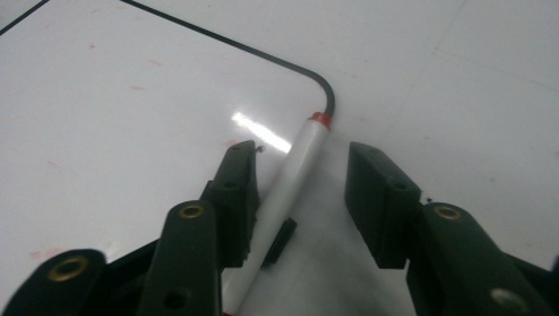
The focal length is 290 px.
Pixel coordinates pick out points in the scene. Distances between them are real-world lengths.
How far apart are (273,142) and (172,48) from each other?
0.083m

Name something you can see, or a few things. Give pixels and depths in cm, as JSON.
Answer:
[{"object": "marker", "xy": [290, 188], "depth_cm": 10.6}]

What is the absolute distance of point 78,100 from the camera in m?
0.143

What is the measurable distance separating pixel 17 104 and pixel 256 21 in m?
0.133

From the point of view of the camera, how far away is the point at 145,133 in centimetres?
13.0

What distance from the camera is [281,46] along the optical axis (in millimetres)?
151

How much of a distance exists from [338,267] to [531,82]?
0.120 metres

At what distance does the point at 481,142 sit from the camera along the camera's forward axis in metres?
0.116

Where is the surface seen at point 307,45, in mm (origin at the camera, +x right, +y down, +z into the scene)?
(16, -60, 150)

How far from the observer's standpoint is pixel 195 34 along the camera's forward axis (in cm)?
15.6

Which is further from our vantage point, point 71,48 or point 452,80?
point 71,48

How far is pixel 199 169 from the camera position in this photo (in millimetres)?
118

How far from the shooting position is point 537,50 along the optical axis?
0.438ft

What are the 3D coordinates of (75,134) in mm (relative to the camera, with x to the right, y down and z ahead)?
(-95, -11, 133)

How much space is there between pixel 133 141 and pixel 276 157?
0.066 metres

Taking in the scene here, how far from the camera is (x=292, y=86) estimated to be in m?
0.133

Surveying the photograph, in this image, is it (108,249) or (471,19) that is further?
(471,19)

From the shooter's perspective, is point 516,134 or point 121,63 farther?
point 121,63
